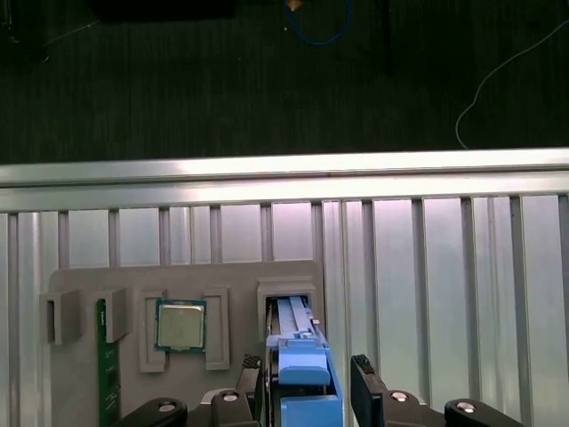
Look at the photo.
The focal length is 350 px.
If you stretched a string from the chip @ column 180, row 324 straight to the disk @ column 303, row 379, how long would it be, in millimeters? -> 160
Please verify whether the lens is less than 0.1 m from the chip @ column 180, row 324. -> no
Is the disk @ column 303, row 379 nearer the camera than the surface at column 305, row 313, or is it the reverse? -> disk @ column 303, row 379
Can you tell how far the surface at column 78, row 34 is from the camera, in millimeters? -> 1059
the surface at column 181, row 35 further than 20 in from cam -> yes
